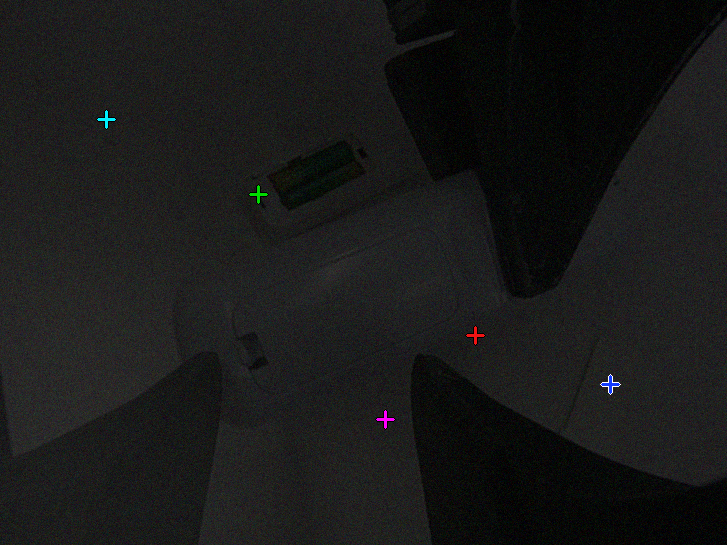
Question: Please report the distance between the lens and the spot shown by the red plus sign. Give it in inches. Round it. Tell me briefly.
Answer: The spot shown by the red plus sign sits about 12 inches away.

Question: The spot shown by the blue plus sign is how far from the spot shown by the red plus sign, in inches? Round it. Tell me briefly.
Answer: About 3 inches, straight-line.

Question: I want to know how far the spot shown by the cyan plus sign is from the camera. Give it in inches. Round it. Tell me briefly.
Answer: Maybe 12 inches.

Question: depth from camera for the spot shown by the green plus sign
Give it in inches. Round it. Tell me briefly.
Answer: Around 11 inches.

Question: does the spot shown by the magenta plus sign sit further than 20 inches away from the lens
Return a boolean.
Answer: false

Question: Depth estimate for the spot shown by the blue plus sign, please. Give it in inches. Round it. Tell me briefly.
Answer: I'd estimate 12 inches.

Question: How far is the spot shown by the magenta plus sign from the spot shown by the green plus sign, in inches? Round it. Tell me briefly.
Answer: That's roughly 5 inches.

